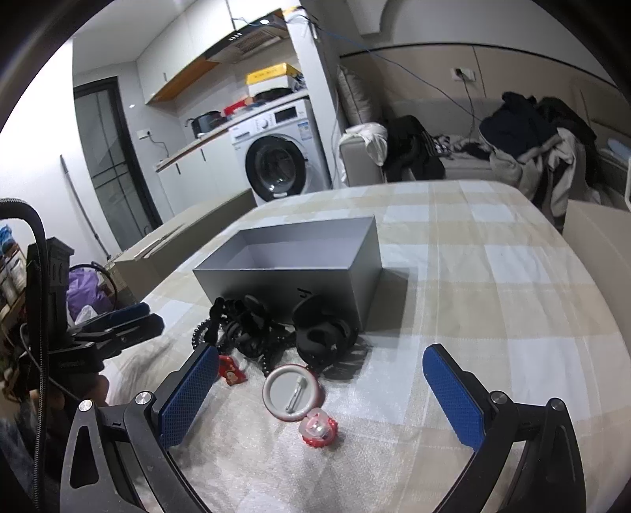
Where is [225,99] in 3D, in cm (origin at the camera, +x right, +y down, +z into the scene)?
(-93.3, -167.3, 174.7)

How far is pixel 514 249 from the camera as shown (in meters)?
0.231

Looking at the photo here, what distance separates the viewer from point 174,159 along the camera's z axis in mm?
1785

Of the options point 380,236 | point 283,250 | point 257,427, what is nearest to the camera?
point 257,427

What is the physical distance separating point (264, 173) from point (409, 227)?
1433 millimetres

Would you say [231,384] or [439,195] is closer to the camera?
[231,384]

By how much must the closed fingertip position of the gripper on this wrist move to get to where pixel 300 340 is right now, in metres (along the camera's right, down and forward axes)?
(-0.017, 0.011, 0.039)

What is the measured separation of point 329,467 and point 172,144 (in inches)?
114.79

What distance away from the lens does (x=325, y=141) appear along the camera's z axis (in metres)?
1.297

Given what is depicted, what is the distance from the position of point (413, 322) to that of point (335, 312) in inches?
2.67

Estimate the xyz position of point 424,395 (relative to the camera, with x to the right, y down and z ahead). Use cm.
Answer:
(6.8, 8.2, 13.8)

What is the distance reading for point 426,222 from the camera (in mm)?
341

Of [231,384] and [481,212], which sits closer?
[231,384]

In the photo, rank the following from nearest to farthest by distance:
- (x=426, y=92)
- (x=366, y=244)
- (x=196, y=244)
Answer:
(x=366, y=244) → (x=196, y=244) → (x=426, y=92)

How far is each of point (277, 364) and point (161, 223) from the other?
2.560 metres

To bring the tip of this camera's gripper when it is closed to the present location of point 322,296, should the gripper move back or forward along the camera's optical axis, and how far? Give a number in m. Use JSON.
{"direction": "forward", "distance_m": 0.058}

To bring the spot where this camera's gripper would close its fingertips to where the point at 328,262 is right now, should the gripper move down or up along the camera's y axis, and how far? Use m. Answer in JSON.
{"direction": "up", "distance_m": 0.050}

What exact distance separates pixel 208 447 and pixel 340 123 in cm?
148.9

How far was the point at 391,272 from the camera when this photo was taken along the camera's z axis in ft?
0.861

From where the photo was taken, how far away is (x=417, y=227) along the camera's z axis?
0.334 m

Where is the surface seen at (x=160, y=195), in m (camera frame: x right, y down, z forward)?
(-1.679, -0.810, 2.010)

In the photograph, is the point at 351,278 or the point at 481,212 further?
the point at 481,212

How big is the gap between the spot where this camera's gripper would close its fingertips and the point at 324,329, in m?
0.043

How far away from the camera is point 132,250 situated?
0.575m

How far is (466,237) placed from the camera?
281mm

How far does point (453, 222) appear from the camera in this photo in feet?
1.058

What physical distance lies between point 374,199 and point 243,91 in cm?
209.0
